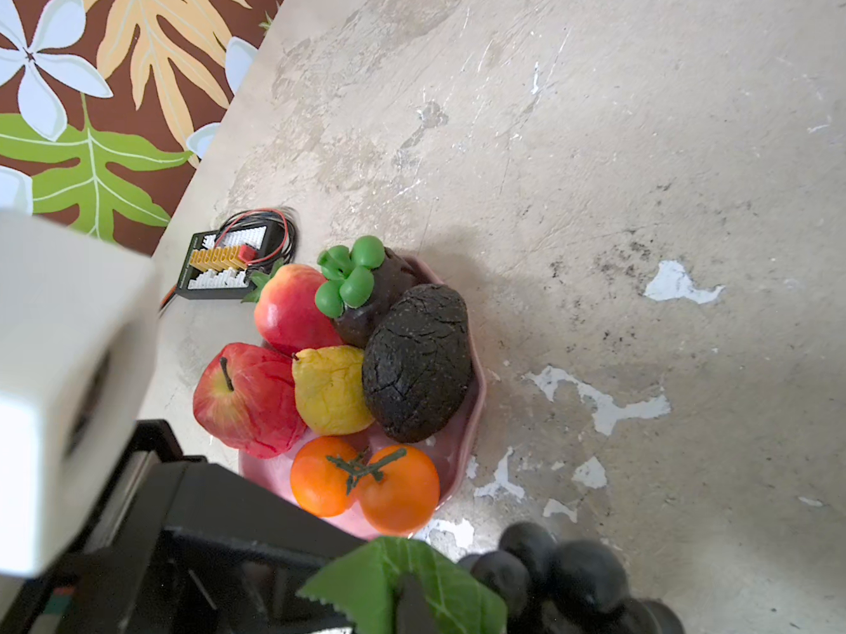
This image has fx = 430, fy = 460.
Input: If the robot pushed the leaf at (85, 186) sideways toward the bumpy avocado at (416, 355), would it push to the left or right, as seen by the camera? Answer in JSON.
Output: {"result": "right"}
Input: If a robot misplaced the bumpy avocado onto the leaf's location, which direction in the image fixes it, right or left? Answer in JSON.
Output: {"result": "right"}
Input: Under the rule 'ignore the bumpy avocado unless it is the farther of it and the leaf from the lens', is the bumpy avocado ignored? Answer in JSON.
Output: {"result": "yes"}
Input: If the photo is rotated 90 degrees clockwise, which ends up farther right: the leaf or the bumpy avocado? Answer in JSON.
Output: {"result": "the leaf"}
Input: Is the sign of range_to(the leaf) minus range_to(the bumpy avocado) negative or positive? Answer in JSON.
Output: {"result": "positive"}
